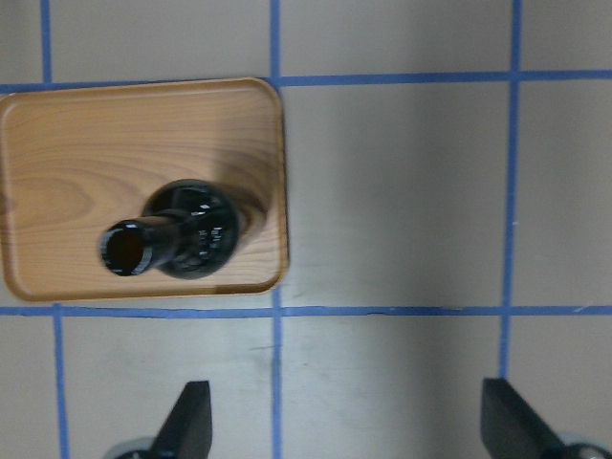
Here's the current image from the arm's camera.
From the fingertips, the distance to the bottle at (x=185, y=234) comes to 156 mm.
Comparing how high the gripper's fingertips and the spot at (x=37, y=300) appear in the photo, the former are lower.
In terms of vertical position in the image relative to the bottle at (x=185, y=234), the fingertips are further down.
